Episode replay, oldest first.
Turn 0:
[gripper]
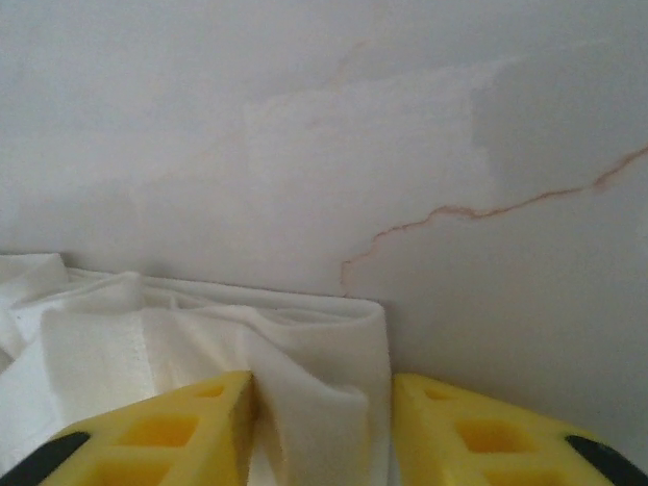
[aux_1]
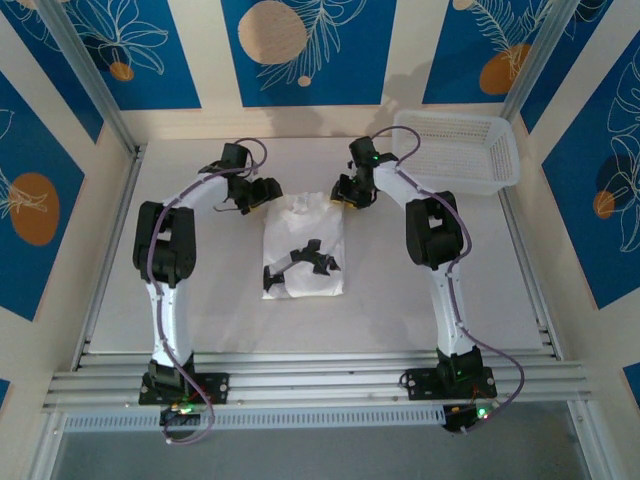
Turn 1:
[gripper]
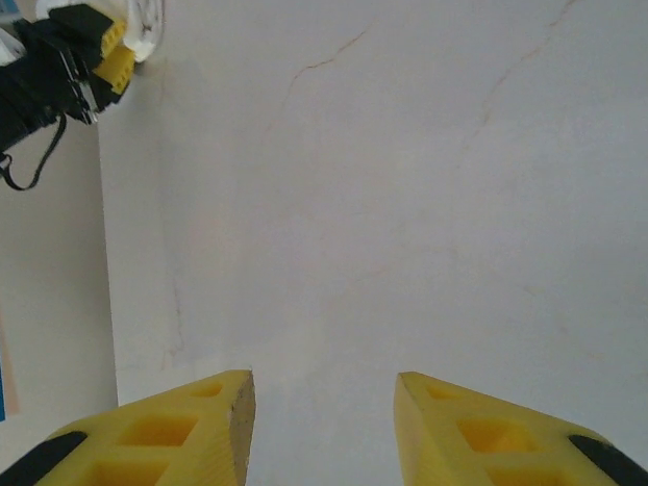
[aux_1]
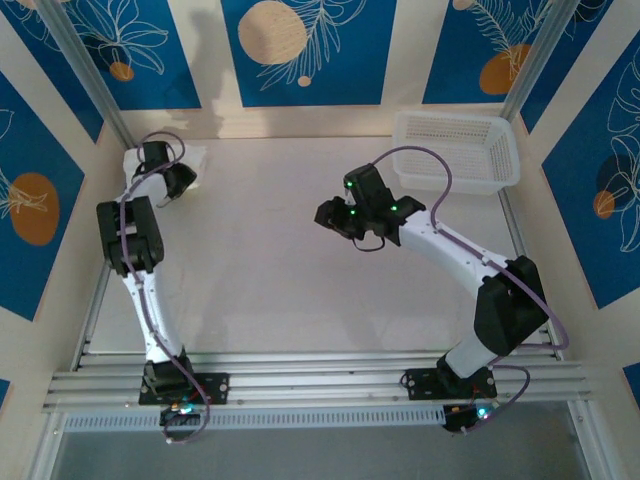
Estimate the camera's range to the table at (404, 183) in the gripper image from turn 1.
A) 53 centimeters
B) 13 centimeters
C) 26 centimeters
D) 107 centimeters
C) 26 centimeters
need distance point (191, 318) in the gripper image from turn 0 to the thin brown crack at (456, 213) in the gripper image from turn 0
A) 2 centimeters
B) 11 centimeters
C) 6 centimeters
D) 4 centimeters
C) 6 centimeters
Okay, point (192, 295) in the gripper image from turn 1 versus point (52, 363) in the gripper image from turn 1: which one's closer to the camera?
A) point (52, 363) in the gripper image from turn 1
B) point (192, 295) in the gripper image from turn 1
B) point (192, 295) in the gripper image from turn 1
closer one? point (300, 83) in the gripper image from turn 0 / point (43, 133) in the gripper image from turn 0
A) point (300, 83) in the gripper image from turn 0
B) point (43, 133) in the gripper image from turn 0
A) point (300, 83) in the gripper image from turn 0
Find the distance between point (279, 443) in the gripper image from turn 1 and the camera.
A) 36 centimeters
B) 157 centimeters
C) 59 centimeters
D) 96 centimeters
A) 36 centimeters
